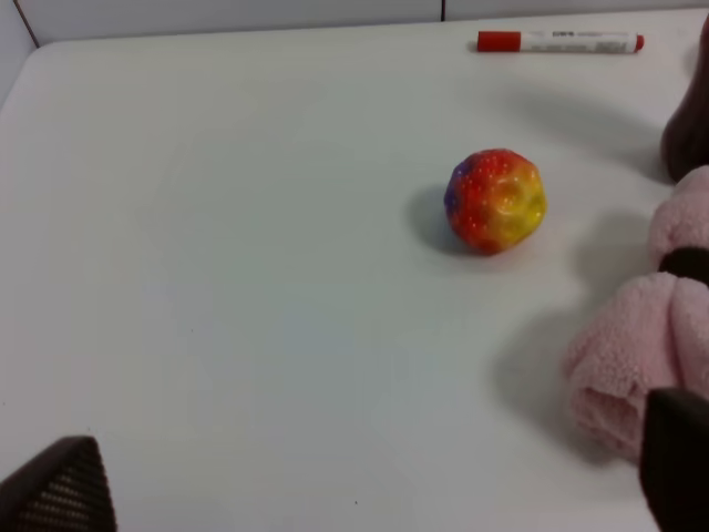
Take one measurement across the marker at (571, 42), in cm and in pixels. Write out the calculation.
True size ≈ 14.7 cm
Endpoints: (476, 41), (643, 43)
Apparent size = √((643 − 476)² + (43 − 41)²) = 167 px
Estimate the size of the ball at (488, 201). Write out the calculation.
True size ≈ 6.5 cm
Endpoints: (446, 216), (542, 184)
Apparent size = √((542 − 446)² + (216 − 184)²) = 101 px
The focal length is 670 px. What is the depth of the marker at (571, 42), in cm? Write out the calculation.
Distance = focal length × true size ÷ apparent size = 670 × 14.7 ÷ 167 = 59.0 cm
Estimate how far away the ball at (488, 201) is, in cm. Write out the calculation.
Distance = focal length × true size ÷ apparent size = 670 × 6.5 ÷ 101 = 43.1 cm
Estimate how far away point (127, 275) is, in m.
0.471
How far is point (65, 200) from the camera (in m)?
0.526
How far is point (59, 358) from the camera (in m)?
0.428
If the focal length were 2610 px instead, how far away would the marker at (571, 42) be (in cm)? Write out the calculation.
Distance = focal length × true size ÷ apparent size = 2610 × 14.7 ÷ 167 = 229.7 cm
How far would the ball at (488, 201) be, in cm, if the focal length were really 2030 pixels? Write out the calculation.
Distance = focal length × true size ÷ apparent size = 2030 × 6.5 ÷ 101 = 130.6 cm
